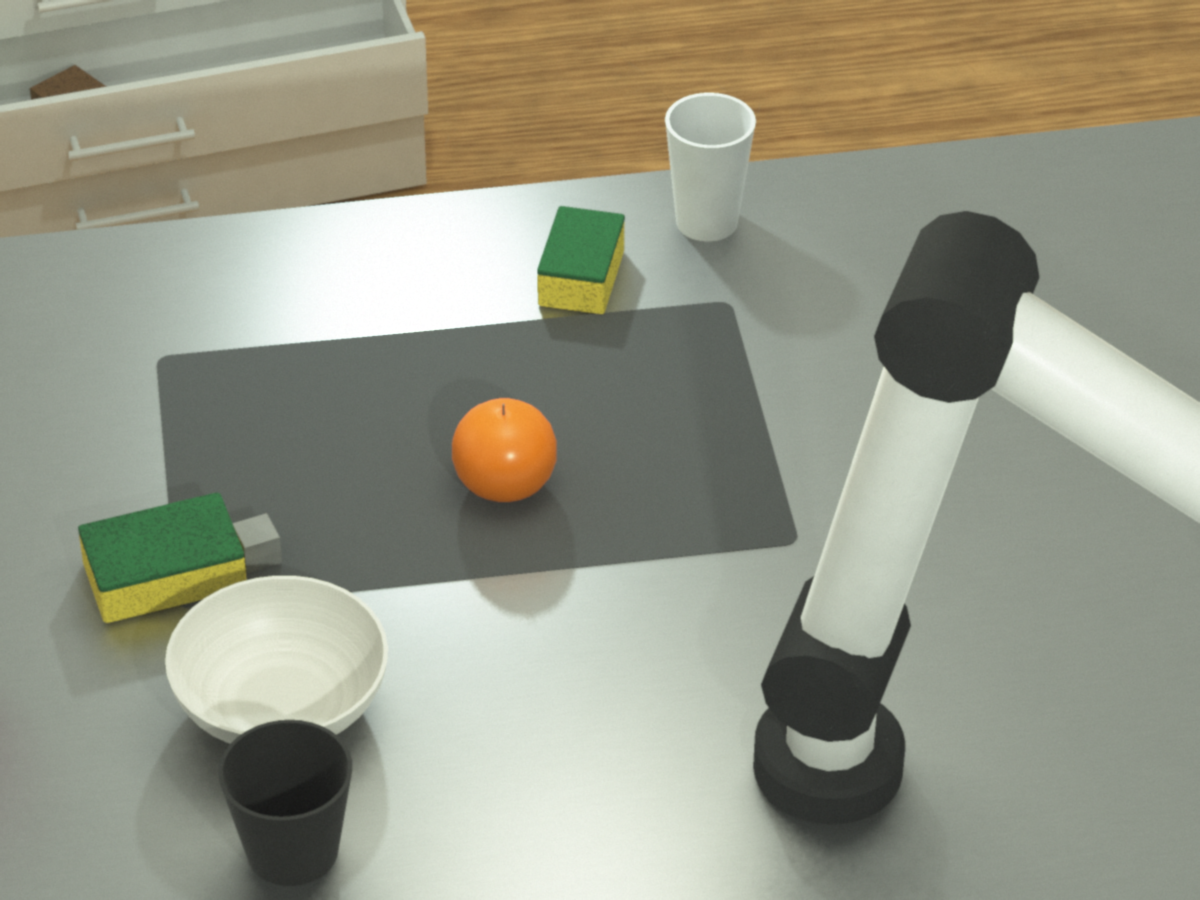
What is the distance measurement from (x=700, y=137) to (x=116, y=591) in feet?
2.187

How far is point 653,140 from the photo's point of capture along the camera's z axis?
3.956 m

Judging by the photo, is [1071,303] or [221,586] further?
[1071,303]

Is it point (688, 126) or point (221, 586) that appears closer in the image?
point (221, 586)

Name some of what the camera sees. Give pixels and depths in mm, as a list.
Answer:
- bowl [276, 656]: 2409 mm

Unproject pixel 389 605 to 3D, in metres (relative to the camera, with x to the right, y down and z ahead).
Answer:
(-0.157, 0.116, 2.455)

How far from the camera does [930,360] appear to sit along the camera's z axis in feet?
6.543

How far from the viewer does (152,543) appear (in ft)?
8.023

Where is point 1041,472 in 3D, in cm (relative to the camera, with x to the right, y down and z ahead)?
(34.3, 1.7, 256.4)

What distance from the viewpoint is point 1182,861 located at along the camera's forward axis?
2.277 metres

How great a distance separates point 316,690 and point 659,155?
1659 mm

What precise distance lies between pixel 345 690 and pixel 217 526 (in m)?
0.173

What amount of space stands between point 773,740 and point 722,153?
0.588 m

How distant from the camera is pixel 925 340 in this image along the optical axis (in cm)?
198.5

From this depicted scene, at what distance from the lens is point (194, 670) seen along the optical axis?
2.376m

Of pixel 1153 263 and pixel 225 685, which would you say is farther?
pixel 1153 263

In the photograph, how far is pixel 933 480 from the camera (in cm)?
208.9

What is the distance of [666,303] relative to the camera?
106.70 inches
